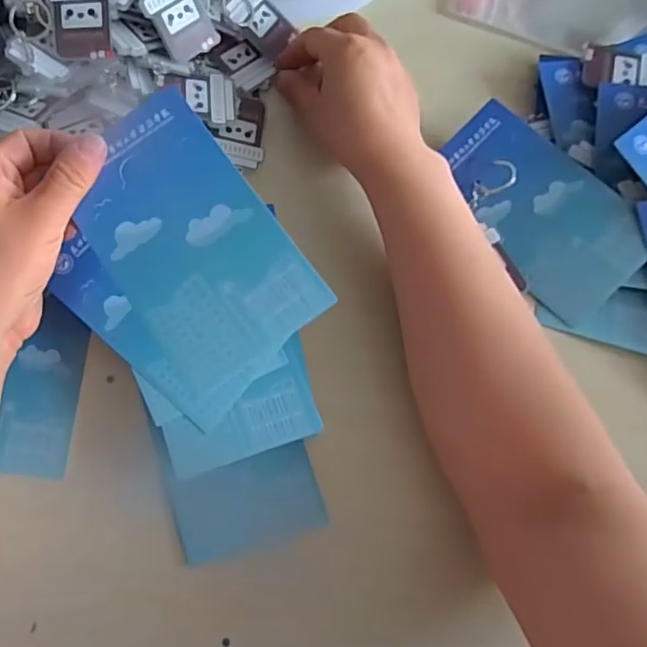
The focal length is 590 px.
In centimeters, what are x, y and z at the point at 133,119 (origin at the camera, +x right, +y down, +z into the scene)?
(-9.6, -10.2, 27.5)

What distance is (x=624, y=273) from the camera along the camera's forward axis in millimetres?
410

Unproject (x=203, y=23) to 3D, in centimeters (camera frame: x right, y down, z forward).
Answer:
(-7.9, -19.6, 36.1)

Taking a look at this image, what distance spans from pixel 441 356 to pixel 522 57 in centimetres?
25.3

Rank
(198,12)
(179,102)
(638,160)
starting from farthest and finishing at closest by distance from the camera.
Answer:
(638,160) → (198,12) → (179,102)

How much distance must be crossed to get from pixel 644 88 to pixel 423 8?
6.16 inches

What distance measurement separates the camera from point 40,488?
316 millimetres

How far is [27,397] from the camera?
323 mm

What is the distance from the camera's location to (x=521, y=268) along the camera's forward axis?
410 mm

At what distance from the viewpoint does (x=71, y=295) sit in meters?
0.313

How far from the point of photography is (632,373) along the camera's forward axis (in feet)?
1.369

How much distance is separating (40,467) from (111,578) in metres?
0.070

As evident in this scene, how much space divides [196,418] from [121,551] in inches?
3.34

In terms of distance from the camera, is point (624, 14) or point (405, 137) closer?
point (405, 137)

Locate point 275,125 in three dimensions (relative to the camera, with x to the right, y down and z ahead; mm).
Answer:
(-35, -134, 391)

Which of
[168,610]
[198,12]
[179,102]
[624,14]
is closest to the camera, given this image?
[179,102]

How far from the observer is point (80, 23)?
322mm

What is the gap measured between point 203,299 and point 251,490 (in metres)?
0.124

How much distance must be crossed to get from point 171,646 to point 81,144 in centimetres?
26.0

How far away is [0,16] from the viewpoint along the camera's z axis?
321 mm

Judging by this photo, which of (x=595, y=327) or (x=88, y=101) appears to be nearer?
(x=88, y=101)

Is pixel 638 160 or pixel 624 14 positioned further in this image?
pixel 624 14

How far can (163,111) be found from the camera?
27.8 cm
